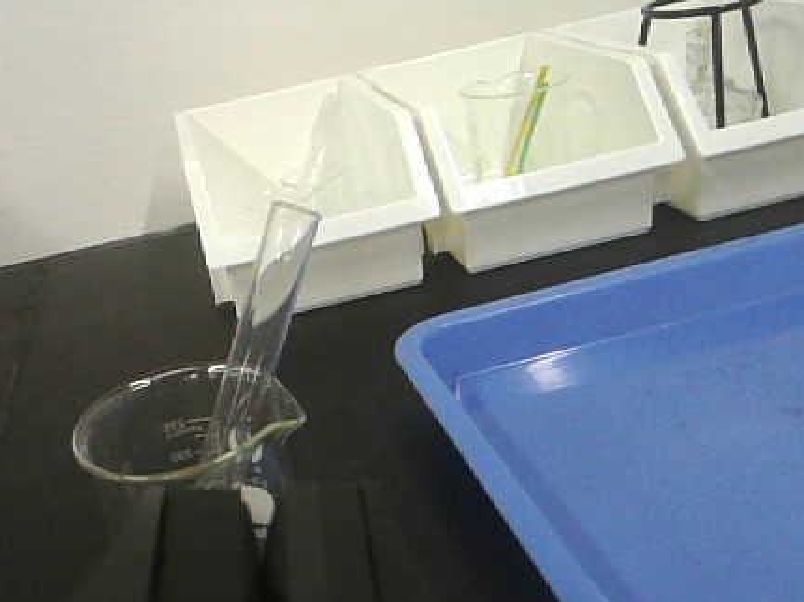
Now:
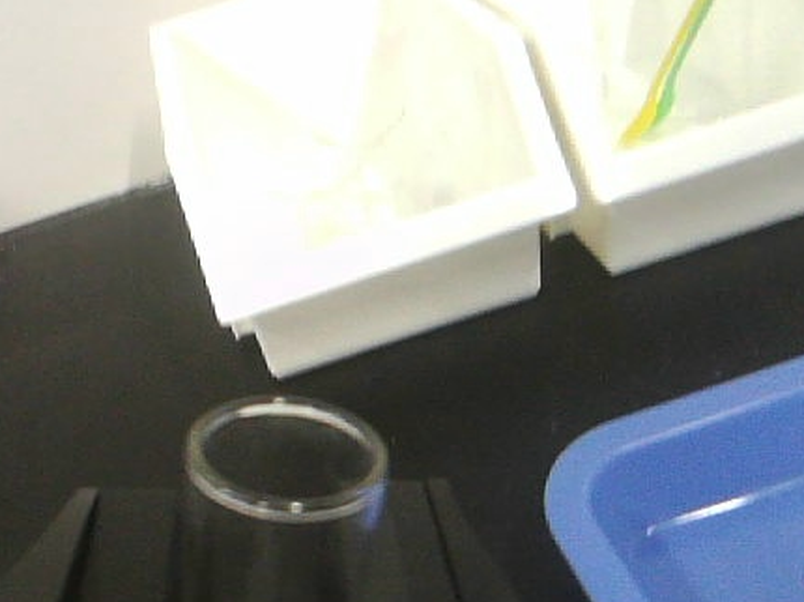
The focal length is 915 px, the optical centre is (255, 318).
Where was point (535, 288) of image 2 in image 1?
[419, 279]
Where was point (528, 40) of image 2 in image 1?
[416, 119]
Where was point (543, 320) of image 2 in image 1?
[422, 296]
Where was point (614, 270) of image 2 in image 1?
[471, 270]
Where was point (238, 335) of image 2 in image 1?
[219, 302]
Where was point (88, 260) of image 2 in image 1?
[113, 272]
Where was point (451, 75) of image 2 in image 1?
[374, 143]
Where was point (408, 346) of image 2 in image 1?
[333, 310]
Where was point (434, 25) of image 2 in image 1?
[367, 114]
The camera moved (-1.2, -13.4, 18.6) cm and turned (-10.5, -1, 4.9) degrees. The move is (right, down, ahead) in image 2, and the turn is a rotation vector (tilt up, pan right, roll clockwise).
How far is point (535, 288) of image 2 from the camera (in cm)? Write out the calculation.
Match in image 1: (419, 279)
Lens distortion: small
Corrected for the turn = (419, 279) rotated by (10.5, 1, -4.9) degrees = (429, 92)
Shift in y = 92 − 288 = -196 px
Pixels from centre = 92 − 318 = -226 px
Depth = (focal length × move down − pixels from centre × move ahead) ÷ shift = (915 × (-13.4) − (-226) × 18.6) ÷ (-196) = (-12261 − (-4203.6)) ÷ (-196) = -8057.4 ÷ (-196) = 41.1 cm
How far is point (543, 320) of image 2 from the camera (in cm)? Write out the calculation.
Match in image 1: (422, 296)
Lens distortion: small
Corrected for the turn = (422, 296) rotated by (10.5, 1, -4.9) degrees = (433, 110)
Shift in y = 110 − 320 = -210 px
Pixels from centre = 110 − 318 = -208 px
Depth = (focal length × move down − pixels from centre × move ahead) ÷ shift = (915 × (-13.4) − (-208) × 18.6) ÷ (-210) = (-12261 − (-3868.8)) ÷ (-210) = -8392.2 ÷ (-210) = 40.0 cm
